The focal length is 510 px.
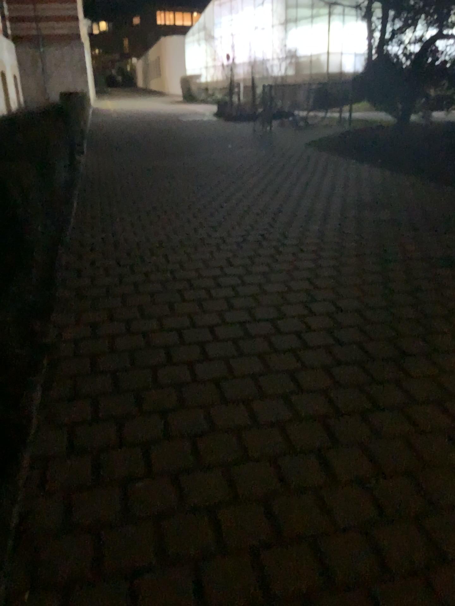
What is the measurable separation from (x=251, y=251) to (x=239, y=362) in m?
1.86

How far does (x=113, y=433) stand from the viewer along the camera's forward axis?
2205mm

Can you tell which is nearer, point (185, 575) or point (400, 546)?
point (185, 575)

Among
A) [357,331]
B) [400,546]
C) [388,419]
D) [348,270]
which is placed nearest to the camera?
[400,546]

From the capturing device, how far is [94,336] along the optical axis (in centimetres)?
300

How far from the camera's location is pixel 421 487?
1.94 meters

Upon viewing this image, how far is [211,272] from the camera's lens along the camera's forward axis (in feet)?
13.1

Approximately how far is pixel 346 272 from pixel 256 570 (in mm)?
2743

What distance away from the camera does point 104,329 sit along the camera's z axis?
10.1 feet

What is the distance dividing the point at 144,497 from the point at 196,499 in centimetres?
19

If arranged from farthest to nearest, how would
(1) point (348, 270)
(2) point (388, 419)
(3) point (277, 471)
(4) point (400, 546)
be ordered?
(1) point (348, 270) → (2) point (388, 419) → (3) point (277, 471) → (4) point (400, 546)

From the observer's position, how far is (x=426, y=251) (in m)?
4.51

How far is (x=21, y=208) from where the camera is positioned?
333 cm

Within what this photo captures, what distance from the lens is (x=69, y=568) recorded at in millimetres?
1600

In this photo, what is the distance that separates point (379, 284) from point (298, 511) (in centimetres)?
230

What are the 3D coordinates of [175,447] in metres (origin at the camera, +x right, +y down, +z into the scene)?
(-0.21, 0.63, 2.13)

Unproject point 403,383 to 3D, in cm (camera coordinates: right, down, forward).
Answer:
(90, 44, 258)

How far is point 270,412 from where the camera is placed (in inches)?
92.7

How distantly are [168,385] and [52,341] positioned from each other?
83cm

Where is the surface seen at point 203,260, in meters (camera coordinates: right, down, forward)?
(-0.19, -0.30, 4.24)

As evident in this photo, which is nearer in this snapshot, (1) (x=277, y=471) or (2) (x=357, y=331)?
(1) (x=277, y=471)

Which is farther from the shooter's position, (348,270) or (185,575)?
(348,270)

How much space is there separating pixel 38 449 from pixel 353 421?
53.8 inches
